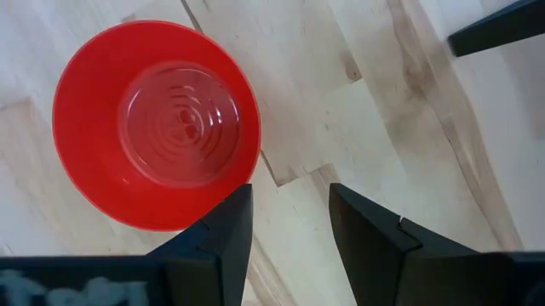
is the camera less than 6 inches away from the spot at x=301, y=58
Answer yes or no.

no

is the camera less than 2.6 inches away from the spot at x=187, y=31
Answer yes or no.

no

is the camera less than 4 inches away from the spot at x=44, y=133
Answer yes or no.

no

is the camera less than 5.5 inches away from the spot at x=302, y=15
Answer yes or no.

no

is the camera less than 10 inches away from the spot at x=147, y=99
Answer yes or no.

yes

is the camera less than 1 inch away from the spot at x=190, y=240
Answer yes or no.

no

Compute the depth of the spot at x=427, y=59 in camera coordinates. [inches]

That's 7.3 inches.

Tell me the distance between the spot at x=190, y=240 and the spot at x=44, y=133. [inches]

approx 8.2 inches

